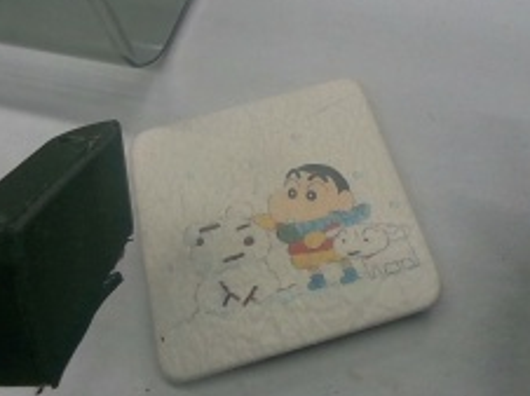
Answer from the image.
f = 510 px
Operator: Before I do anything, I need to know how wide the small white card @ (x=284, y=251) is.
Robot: 5.7 centimetres.
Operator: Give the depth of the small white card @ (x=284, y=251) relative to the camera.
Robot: 10.7 centimetres.
